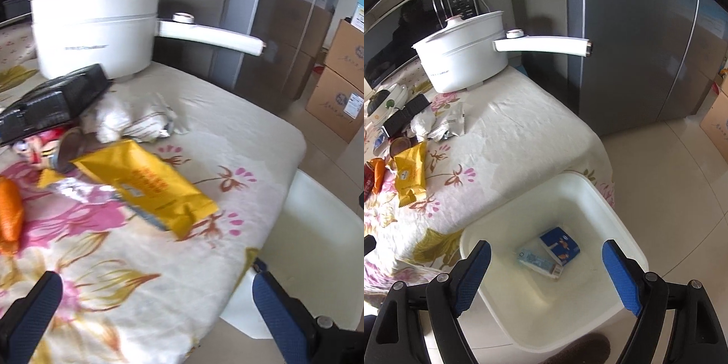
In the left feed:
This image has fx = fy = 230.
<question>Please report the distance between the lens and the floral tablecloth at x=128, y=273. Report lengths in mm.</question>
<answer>175 mm.</answer>
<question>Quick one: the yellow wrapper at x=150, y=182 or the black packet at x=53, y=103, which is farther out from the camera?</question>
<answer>The yellow wrapper.</answer>
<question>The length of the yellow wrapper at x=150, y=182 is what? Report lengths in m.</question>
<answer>0.12 m.</answer>
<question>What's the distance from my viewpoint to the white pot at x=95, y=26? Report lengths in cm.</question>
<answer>25 cm.</answer>
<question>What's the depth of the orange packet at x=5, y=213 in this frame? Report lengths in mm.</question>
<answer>174 mm.</answer>
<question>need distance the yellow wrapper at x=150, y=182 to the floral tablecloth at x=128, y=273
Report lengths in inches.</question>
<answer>3 in.</answer>
